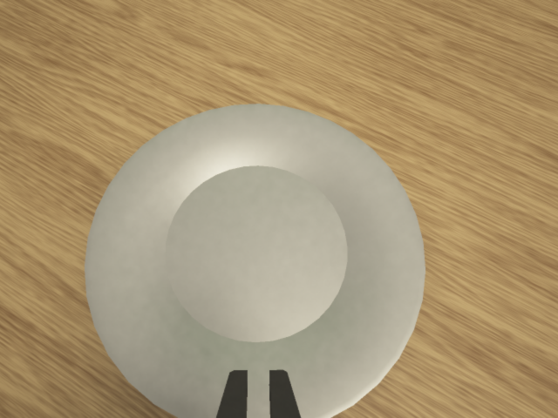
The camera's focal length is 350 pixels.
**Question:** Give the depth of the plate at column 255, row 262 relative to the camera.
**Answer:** 21.1 centimeters.

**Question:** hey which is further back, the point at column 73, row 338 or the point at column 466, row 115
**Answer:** The point at column 466, row 115.

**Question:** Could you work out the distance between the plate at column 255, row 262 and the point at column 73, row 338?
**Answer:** 11.0 centimeters.

